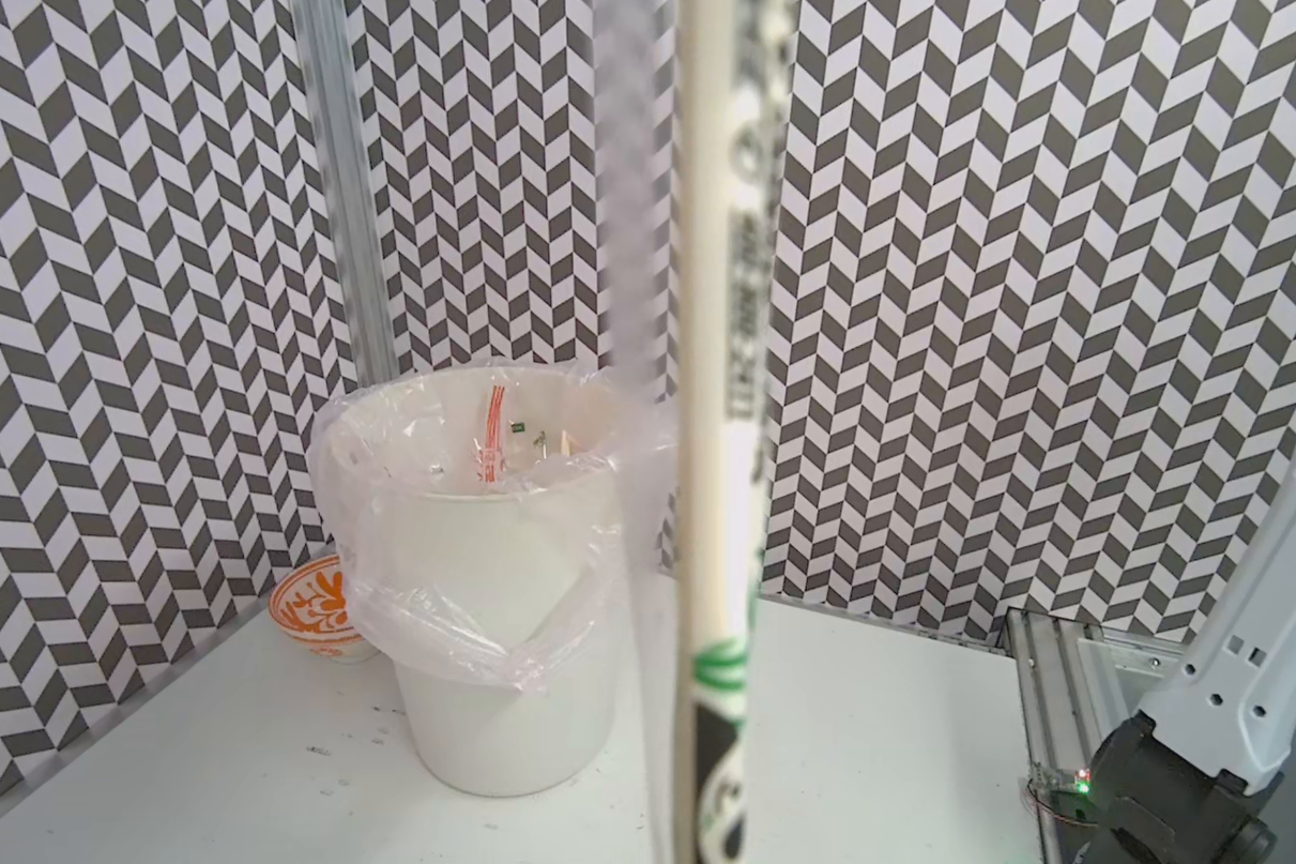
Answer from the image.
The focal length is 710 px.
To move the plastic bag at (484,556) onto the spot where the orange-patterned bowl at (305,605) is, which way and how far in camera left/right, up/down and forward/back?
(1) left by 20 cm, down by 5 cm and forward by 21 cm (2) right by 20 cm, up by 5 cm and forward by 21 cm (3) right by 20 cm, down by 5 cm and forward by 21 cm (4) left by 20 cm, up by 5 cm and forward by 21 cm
(1) left by 20 cm, down by 5 cm and forward by 21 cm
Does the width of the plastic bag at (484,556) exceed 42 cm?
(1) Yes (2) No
(2) No
